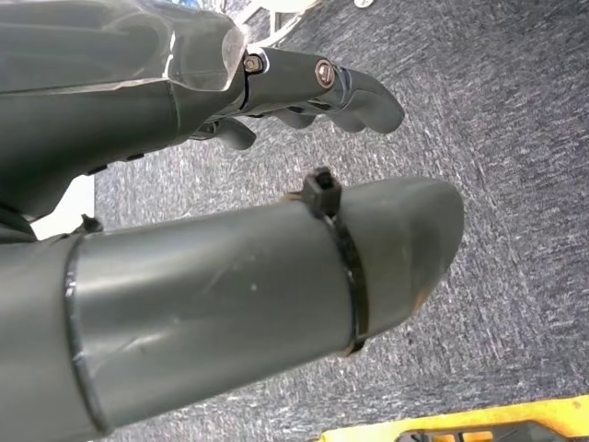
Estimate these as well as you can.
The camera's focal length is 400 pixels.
Prompt: Work out whether the spot at pixel (x=518, y=105) or the spot at pixel (x=431, y=31) is the more distant one.
Response: The spot at pixel (x=431, y=31).

Prompt: At what distance from the camera does the spot at pixel (x=420, y=161) appear? In cm, please.
Response: Approx. 66.0 centimeters.

Prompt: Estimate, in the real 3D scene, the distance from the spot at pixel (x=431, y=31) to the spot at pixel (x=374, y=160). In cm, please.
Response: Approx. 24.9 centimeters.

Prompt: Which one is more in the foreground, the spot at pixel (x=577, y=138) or the spot at pixel (x=374, y=160)?
Response: The spot at pixel (x=577, y=138).

Prompt: What's the distance from my viewpoint to the spot at pixel (x=554, y=172)? In cm, please.
Response: Approx. 54.2 centimeters.

Prompt: From where this photo was taken, how far away is the spot at pixel (x=483, y=132)? In cm, please.
Response: Approx. 60.8 centimeters.

